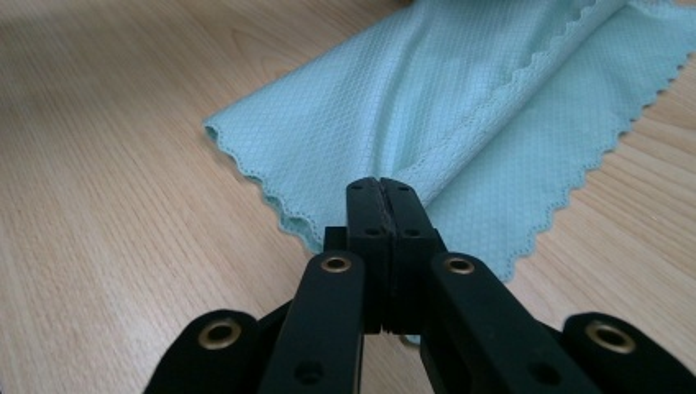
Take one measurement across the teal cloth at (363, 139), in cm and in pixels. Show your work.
Real span ~ 17.3 cm
Opposite edges: (214, 139), (616, 139)
Span in pixels = 616 - 214 = 402 px
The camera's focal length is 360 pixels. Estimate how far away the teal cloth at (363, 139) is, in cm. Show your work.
Depth = focal length * real span / span in pixels = 360 * 17.3 / 402 = 15.5 cm
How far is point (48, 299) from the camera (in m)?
0.11
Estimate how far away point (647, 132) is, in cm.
15.6
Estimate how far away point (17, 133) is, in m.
0.15
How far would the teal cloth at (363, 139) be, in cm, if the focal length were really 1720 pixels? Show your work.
Depth = focal length * real span / span in pixels = 1720 * 17.3 / 402 = 74.0 cm
